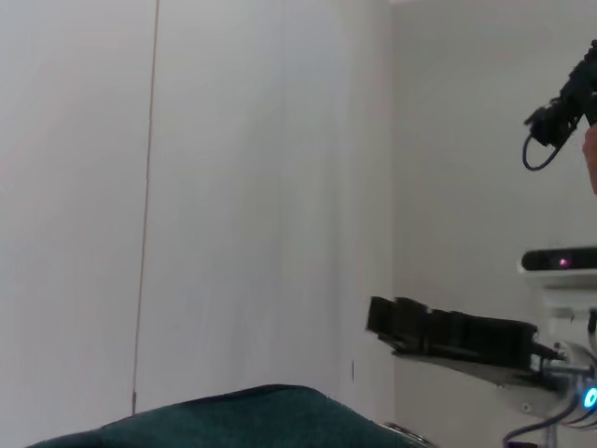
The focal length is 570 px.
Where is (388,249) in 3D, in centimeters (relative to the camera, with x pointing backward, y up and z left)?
(-163.8, -6.7, -27.7)

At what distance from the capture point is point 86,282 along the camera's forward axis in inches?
22.80

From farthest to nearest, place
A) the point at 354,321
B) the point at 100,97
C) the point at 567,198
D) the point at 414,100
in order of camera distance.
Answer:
the point at 414,100, the point at 567,198, the point at 354,321, the point at 100,97

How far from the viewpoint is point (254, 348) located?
0.883 m

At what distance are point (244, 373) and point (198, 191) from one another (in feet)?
0.945

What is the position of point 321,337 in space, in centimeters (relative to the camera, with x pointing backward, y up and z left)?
(-113.6, -22.2, -5.8)

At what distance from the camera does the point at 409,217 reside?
170.2cm

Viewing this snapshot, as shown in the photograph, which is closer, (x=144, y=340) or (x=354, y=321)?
(x=144, y=340)

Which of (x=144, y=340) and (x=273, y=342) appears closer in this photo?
(x=144, y=340)

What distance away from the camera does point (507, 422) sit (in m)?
1.520

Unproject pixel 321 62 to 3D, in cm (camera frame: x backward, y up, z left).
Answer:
(-121.6, 35.1, -6.2)

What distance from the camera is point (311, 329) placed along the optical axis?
3.573ft

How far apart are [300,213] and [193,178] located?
34.7cm

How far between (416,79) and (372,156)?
388 mm

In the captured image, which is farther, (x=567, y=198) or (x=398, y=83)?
(x=398, y=83)

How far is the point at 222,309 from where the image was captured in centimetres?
80.7

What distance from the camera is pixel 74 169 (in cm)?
57.4

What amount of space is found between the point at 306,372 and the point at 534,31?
123.0 centimetres

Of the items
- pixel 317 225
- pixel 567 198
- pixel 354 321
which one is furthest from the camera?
pixel 567 198

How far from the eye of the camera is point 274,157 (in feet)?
3.231

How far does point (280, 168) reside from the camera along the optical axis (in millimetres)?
1002

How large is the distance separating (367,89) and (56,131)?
109.2 cm

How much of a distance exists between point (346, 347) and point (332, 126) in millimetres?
493
